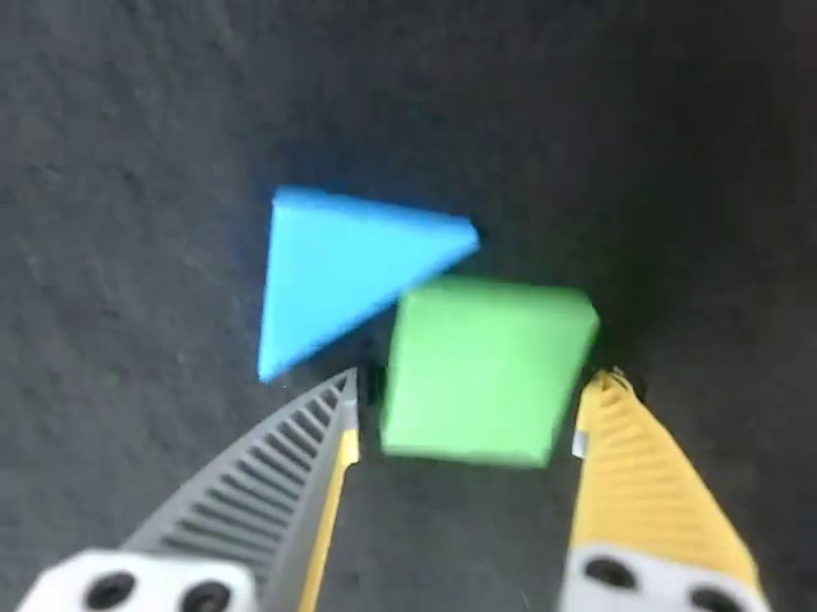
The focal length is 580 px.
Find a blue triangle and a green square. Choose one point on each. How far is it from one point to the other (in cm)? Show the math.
Blue triangle: at (345, 254), depth ~ 9.7 cm
Green square: at (487, 360), depth ~ 10.7 cm
Gap across the image ~ 3.1 cm
Depth gap = 10.7 - 9.7 = 1.0 cm
Straight-line distance = sqrt(gap across the image**2 + depth gap**2) = sqrt(3.1**2 + 1.0**2) = 3.3 cm
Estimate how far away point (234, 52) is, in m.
0.085
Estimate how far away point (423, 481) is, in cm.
12.7
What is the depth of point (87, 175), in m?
0.092
